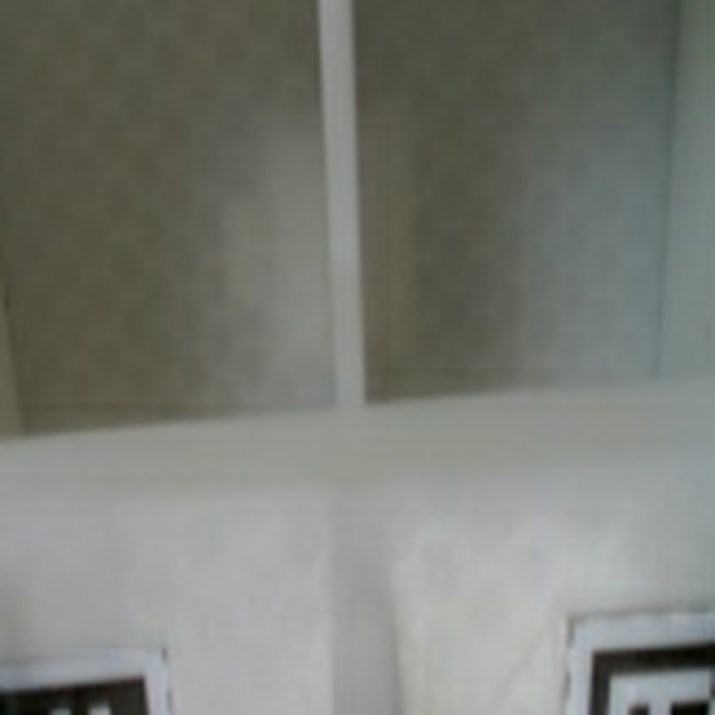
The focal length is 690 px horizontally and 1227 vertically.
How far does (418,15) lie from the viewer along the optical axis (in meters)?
0.124

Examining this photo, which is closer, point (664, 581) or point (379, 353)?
point (664, 581)

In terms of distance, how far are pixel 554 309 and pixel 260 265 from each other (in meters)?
0.057

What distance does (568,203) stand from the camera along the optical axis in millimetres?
132

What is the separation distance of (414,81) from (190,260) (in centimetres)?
4.6

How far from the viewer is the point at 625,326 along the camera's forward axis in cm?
13.8

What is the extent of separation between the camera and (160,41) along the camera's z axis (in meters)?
0.123

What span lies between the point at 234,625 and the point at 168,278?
0.060 meters

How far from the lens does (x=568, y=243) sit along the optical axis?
134 mm

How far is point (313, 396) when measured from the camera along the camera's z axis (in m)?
0.138

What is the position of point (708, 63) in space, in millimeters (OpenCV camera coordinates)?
(58, -27, 118)

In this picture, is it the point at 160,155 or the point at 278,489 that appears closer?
the point at 278,489

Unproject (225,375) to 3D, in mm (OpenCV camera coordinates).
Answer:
(-26, 2, 136)

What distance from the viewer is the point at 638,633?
0.084 metres

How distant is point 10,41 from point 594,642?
0.360ft

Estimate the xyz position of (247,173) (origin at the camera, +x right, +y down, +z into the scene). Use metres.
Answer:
(-0.020, -0.019, 0.129)

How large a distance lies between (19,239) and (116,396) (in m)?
0.024

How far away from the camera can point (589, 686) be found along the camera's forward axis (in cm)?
8.5

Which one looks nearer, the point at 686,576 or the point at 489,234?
the point at 686,576

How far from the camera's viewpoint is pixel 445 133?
0.422 feet

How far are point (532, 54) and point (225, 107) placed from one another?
0.182 ft
